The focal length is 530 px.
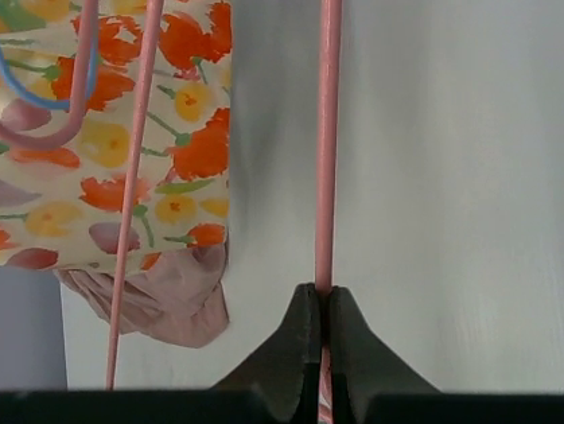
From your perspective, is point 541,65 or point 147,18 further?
point 541,65

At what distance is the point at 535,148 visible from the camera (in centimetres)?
40.4

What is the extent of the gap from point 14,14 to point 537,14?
0.370 meters

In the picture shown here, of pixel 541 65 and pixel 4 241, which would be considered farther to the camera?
pixel 541 65

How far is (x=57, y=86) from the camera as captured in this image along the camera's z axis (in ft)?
1.021

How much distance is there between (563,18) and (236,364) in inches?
19.22

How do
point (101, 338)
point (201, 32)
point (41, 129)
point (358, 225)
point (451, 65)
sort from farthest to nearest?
point (101, 338) > point (358, 225) > point (451, 65) > point (201, 32) > point (41, 129)

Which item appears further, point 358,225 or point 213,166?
point 358,225

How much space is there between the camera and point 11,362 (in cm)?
87.4

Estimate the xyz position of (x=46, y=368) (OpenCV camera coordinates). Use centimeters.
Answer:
(-39.3, 26.3, 91.2)

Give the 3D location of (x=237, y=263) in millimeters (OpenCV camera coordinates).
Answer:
(-51, 60, 627)

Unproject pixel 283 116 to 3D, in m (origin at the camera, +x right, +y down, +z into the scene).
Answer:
(0.003, -0.105, 0.586)

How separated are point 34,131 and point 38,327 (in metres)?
0.712

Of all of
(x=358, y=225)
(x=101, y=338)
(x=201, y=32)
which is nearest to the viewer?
(x=201, y=32)

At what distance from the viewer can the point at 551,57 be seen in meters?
0.399

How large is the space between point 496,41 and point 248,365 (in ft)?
1.390

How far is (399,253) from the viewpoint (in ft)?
1.585

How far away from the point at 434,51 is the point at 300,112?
6.27 inches

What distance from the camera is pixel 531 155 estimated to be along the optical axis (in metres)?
0.406

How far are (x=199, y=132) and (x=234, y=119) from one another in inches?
11.54

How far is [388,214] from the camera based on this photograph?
492mm

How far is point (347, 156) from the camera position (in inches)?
20.71

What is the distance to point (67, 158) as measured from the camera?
314 millimetres
